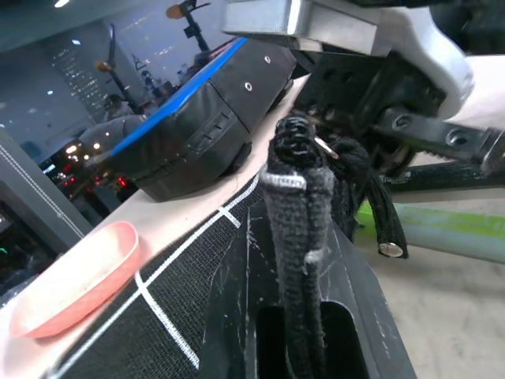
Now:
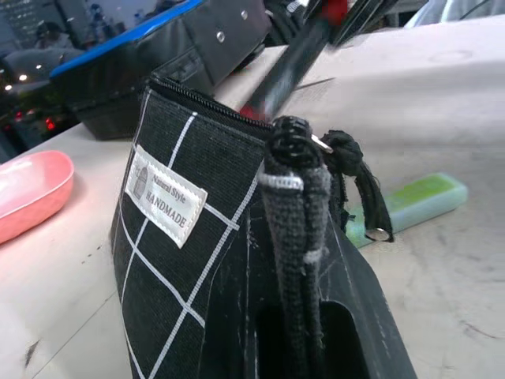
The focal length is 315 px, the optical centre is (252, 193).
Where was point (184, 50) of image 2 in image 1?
[216, 109]
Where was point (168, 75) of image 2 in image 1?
[206, 135]
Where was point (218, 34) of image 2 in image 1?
[246, 84]
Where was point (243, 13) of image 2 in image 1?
[266, 58]
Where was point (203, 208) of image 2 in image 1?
hidden
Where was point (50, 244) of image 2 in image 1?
hidden
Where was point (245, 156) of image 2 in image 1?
hidden
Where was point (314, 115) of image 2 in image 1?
hidden
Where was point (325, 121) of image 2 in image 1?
hidden
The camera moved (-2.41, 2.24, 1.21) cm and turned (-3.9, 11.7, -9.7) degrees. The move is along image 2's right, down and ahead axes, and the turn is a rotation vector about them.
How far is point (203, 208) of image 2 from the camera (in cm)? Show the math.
Match in image 1: hidden, so can't triangulate
Estimated depth ≈ 12.4 cm
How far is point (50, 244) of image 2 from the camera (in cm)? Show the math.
Match in image 1: hidden, so can't triangulate
Estimated depth ≈ 25.8 cm
